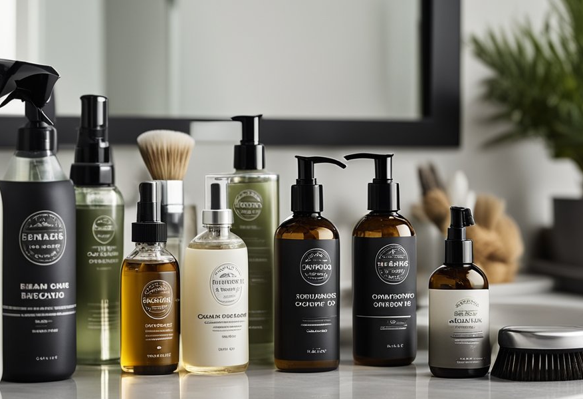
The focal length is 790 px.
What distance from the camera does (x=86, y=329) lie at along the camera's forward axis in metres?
0.69

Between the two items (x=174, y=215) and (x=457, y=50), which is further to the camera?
(x=457, y=50)

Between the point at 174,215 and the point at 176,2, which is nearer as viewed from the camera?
the point at 174,215

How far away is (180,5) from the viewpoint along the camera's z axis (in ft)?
3.31

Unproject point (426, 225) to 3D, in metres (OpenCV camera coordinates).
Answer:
(0.19, 0.04, 1.09)

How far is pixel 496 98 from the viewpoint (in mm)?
1206

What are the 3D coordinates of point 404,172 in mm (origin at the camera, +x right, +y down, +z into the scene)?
(164, -39, 1155)

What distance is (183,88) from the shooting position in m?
1.01

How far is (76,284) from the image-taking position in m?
0.67

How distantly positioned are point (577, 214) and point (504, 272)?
7.4 inches

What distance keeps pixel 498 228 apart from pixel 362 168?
203 millimetres

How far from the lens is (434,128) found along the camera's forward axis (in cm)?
117

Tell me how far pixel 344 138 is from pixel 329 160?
16.5 inches

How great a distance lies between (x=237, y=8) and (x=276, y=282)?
497 mm

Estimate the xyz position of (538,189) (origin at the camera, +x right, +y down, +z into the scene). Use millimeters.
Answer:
(400, -15, 1291)

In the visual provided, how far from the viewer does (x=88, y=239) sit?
0.68 meters

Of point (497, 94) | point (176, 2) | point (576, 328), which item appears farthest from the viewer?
point (497, 94)

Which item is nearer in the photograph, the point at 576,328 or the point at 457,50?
the point at 576,328

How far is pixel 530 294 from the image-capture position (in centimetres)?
110

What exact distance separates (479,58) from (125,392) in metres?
0.83

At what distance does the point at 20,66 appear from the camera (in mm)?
629

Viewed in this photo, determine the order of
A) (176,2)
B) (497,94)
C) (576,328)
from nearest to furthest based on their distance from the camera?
(576,328) → (176,2) → (497,94)

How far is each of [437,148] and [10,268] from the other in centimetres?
73
